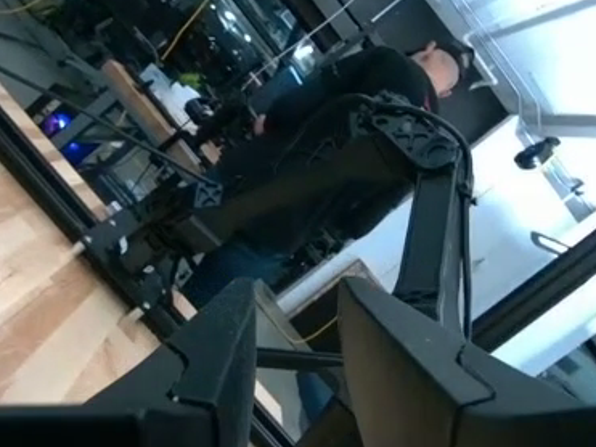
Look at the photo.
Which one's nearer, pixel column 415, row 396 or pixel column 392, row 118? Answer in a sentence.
In the comparison between pixel column 415, row 396 and pixel column 392, row 118, the closer to the camera is pixel column 415, row 396.

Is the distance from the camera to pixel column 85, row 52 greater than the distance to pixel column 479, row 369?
yes

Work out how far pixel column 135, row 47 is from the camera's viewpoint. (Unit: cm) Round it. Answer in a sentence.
The range from the camera to pixel column 135, row 47 is 393 cm.

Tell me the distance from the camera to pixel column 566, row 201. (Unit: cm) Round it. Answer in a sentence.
The camera sees pixel column 566, row 201 at a depth of 463 cm.

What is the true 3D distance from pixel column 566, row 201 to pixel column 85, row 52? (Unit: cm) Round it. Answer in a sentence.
The Euclidean distance from pixel column 566, row 201 to pixel column 85, row 52 measures 431 cm.

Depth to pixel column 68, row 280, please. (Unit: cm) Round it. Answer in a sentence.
The distance between the lens and pixel column 68, row 280 is 55 cm.

